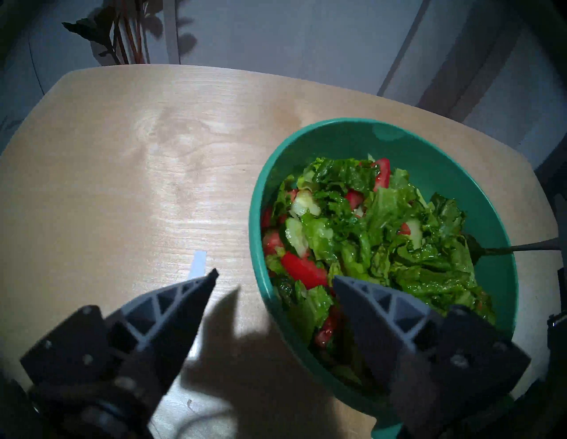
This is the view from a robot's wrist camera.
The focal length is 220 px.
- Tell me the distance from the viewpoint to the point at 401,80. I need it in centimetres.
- About 135.0 cm.
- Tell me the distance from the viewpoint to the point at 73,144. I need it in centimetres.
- About 22.5 cm.
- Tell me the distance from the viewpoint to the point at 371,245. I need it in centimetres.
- About 15.3 cm.
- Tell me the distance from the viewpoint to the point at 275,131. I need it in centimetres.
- About 28.8 cm.
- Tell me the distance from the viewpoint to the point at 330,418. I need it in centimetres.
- About 14.2 cm.
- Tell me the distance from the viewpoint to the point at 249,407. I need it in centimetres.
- About 14.0 cm.
